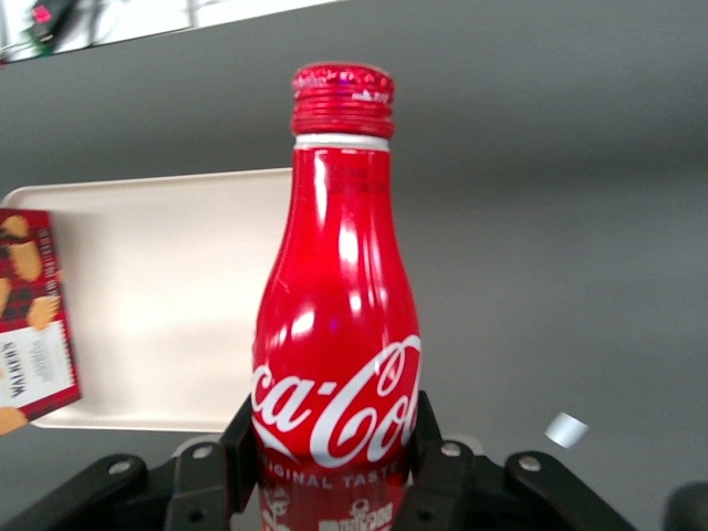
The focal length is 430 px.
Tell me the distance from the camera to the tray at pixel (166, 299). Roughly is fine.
About 45 centimetres.
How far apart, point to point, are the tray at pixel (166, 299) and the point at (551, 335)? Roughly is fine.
About 39 centimetres.
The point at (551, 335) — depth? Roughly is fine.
About 40 centimetres.
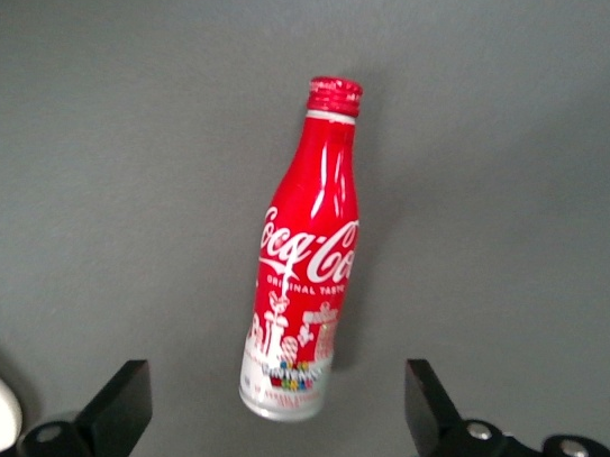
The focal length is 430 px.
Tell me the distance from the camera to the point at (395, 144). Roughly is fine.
About 26 centimetres.
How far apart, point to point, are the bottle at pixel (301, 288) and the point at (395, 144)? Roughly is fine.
About 11 centimetres.
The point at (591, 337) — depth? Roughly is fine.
About 28 centimetres.
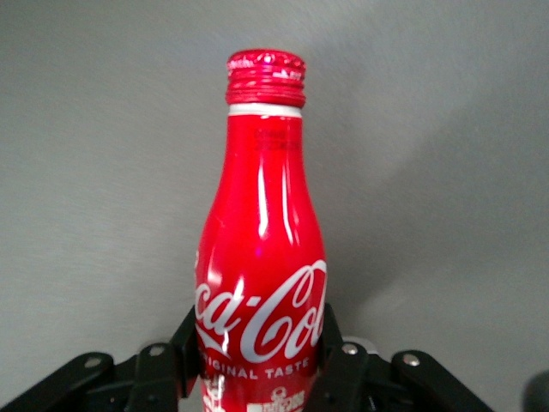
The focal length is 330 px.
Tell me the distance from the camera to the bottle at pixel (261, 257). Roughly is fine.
About 10 centimetres.
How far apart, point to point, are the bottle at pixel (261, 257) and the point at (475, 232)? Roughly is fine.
About 13 centimetres.
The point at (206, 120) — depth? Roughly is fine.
About 16 centimetres.
